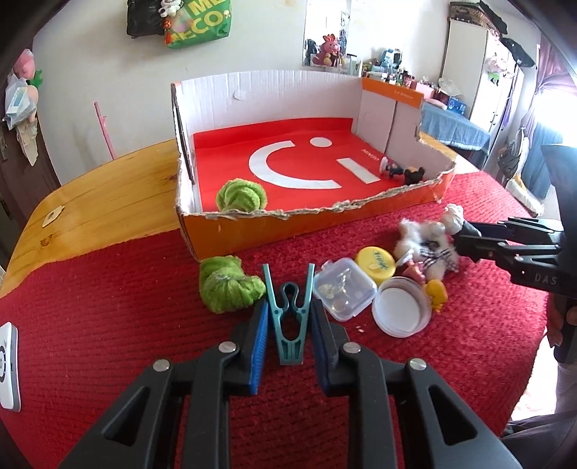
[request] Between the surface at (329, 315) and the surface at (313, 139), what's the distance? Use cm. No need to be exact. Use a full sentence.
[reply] The vector from the surface at (329, 315) to the surface at (313, 139) has a length of 27 centimetres.
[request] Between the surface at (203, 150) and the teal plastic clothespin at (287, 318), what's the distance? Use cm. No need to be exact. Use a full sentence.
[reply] The vector from the surface at (203, 150) to the teal plastic clothespin at (287, 318) has a length of 26 centimetres.
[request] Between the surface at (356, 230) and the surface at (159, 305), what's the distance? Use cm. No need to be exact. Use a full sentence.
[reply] The vector from the surface at (356, 230) to the surface at (159, 305) has a length of 16 centimetres.
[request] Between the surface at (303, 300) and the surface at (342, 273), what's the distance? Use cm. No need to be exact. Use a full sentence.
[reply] The vector from the surface at (303, 300) to the surface at (342, 273) has a length of 3 centimetres.
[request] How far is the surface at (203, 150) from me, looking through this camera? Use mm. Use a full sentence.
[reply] The surface at (203, 150) has a depth from the camera of 266 millimetres.
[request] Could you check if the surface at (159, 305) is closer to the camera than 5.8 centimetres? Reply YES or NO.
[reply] NO.
